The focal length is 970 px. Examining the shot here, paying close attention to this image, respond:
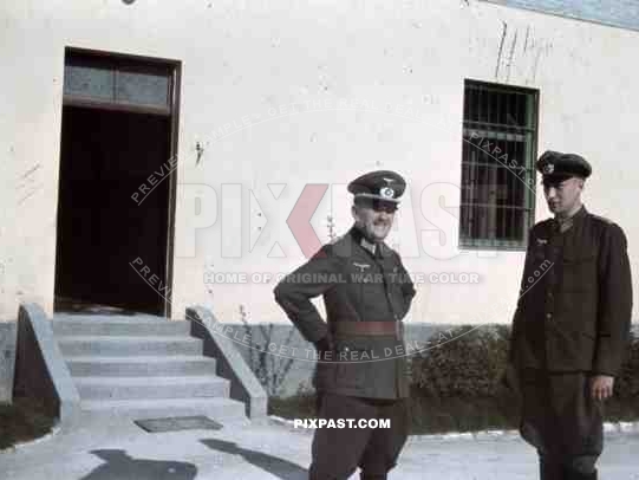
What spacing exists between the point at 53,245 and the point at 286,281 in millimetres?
4667

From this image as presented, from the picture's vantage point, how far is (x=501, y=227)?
1158 cm

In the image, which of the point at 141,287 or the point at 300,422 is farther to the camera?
the point at 141,287

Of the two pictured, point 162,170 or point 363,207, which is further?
point 162,170

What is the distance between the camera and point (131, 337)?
364 inches

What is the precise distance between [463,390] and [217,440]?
289 cm

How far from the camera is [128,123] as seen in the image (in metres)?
12.1

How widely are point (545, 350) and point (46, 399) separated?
4.60 meters

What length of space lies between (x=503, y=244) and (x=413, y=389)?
2.77 metres

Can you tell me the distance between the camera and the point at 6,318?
8.96 meters

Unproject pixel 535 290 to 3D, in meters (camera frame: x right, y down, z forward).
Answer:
(1.24, 0.29, 5.55)

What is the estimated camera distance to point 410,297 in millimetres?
5459

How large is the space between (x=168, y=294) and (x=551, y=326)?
516cm

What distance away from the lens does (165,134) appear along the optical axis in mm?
10052

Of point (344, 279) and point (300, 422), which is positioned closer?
point (344, 279)

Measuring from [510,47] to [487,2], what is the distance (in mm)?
599

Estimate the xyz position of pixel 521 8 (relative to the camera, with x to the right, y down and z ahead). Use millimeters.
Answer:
(2370, -2709, 11361)

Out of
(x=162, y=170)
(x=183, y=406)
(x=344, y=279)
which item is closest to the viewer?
(x=344, y=279)

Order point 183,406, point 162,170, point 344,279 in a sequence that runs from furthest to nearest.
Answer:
1. point 162,170
2. point 183,406
3. point 344,279

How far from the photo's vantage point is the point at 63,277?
14464 millimetres

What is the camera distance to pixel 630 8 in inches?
479

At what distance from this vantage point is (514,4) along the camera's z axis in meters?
11.3

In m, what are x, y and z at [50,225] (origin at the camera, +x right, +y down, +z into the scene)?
(-2.52, -0.14, 9.12)
